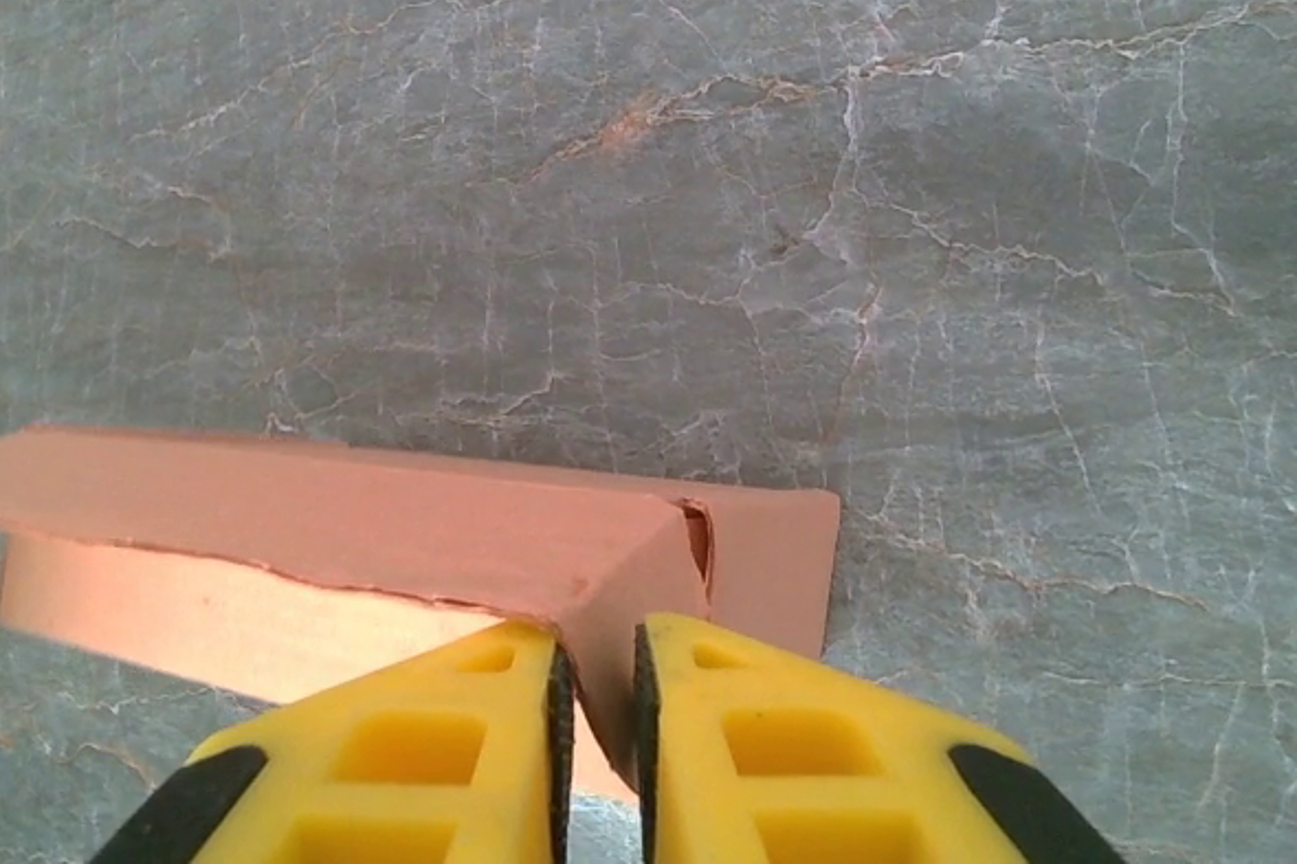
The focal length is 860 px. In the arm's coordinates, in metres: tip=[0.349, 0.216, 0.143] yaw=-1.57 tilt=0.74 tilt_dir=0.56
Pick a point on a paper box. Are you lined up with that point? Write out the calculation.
Paper box: at (581, 555)
Spot straight below the gripper: (605, 652)
Gap right in the picture ≈ -0.003 m
Gap up in the picture ≈ 0.010 m
Picture right, in the arm's axes = (cos(yaw), sin(yaw)) = (cos(-1.57), sin(-1.57)) = (0.001, -1.000)
Picture up, in the arm's axes = (-sin(yaw), cos(yaw)) = (1.000, 0.001)
Move = gap right · picture right + gap up · picture up = -0.003 · (0.001, -1.000) + 0.010 · (1.000, 0.001) = (0.010, 0.003) m
New position = tip + move = (0.349, 0.216) + (0.010, 0.003) = (0.359, 0.219) m
Length of the move = √(0.010² + 0.003²) = 0.010 m
Lined up (within 0.02 m)? 0.010 < 0.02, so yes
